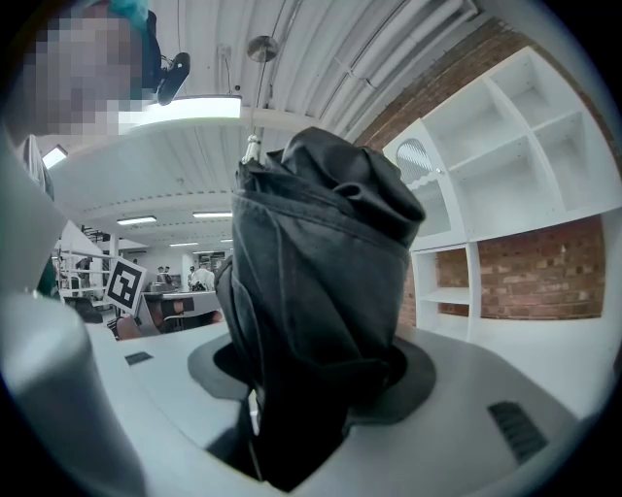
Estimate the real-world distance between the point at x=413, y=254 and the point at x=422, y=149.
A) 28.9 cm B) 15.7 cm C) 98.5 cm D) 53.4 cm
D) 53.4 cm
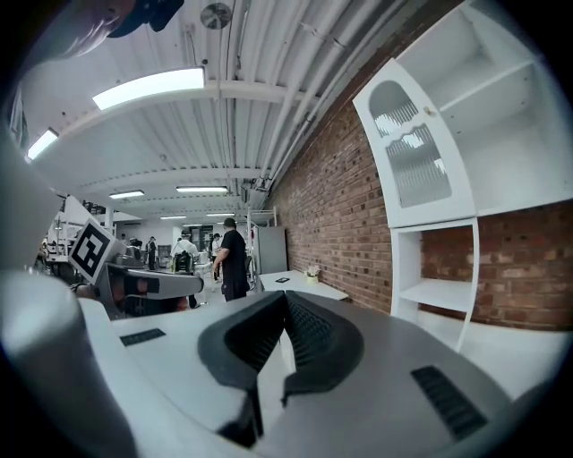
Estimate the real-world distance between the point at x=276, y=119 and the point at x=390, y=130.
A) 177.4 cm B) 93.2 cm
A) 177.4 cm
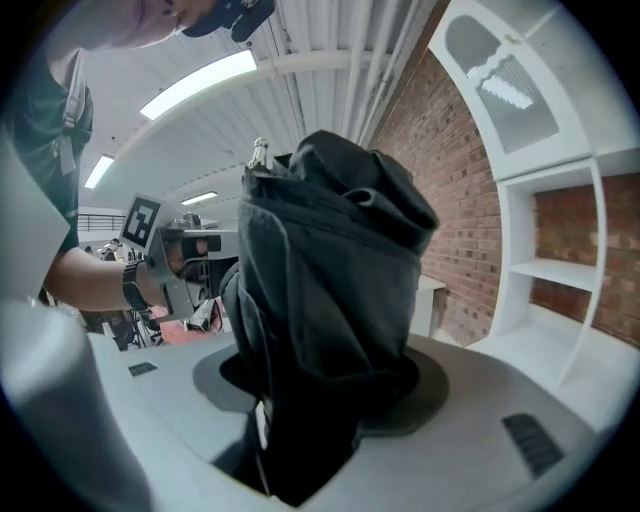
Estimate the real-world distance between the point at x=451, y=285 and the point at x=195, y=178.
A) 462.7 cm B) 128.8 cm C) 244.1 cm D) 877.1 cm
A) 462.7 cm
